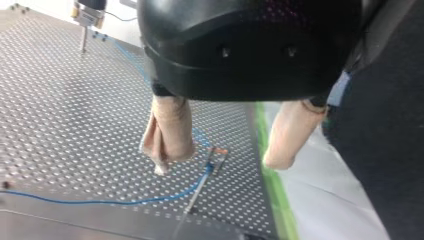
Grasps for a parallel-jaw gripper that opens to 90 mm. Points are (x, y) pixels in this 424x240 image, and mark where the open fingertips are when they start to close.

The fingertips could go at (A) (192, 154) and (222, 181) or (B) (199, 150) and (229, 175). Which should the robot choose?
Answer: B

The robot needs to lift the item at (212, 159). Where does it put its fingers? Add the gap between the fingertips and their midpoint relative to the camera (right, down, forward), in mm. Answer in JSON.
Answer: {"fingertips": [[196, 162], [229, 162]], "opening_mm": 66, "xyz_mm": [-3, 56, 516]}

